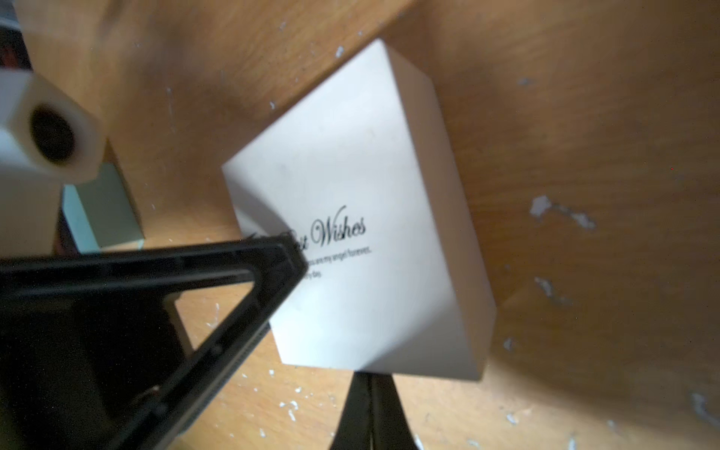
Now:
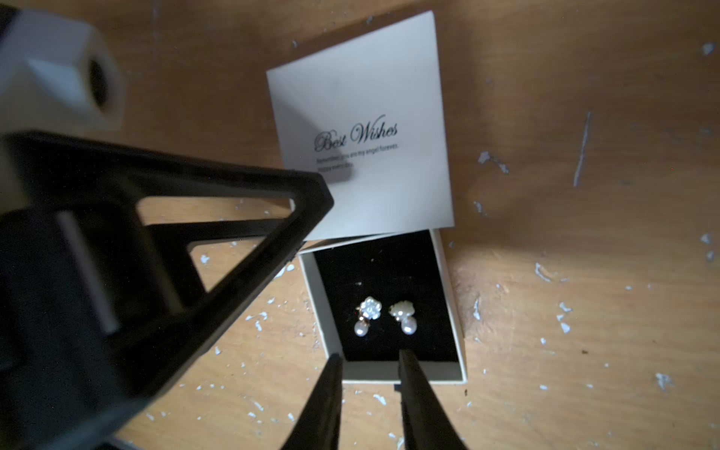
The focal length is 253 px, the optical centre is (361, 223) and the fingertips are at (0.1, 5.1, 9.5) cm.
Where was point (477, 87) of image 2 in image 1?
[506, 96]
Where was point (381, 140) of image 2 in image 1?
[348, 241]
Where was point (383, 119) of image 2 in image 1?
[345, 212]
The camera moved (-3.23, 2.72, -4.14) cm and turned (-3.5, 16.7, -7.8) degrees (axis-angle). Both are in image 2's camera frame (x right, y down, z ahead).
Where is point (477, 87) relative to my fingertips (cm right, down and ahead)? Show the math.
Match in image 1: (506, 96)
Lens distortion: small
Without the rotation = (506, 96) rotated by (3.5, -16.7, 7.8) degrees = (437, 107)
Disparity in x = 437 - 477 = -40 px
Pixels from centre = 437 - 361 = 76 px
Depth = (focal length * move right - pixels from centre * move ahead) / disparity = (253 * (-3.23) - 76 * (-4.14)) / (-40) = (-817.19 - (-314.64)) / (-40) = -502.55 / (-40) = 12.6 cm
Right of the camera: about 5.8 cm
Down from the camera: about -6.3 cm
From the fingertips = (right, down, depth) - fingertips = (5.8, -6.3, 12.6) - (0.1, 5.1, 9.5) = (5.7, -11.4, 3.1) cm
Is that point where the fingertips would close? no
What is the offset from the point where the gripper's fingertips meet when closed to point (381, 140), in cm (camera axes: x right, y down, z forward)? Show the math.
Match in image 1: (348, 241)
Lens distortion: small
Without the rotation = (348, 241) rotated by (3.5, -16.7, 7.8) degrees = (270, 219)
Disparity in x = 270 - 381 = -111 px
Pixels from centre = 270 - 361 = -91 px
Depth = (focal length * move right - pixels from centre * move ahead) / disparity = (253 * (-3.23) - (-91) * (-4.14)) / (-111) = (-817.19 - 376.74) / (-111) = -1193.93 / (-111) = 10.8 cm
Right of the camera: about 0.8 cm
Down from the camera: about -3.3 cm
From the fingertips = (right, down, depth) - fingertips = (0.8, -3.3, 10.8) - (0.1, 5.1, 9.5) = (0.7, -8.4, 1.3) cm
Is that point where the fingertips would close? no
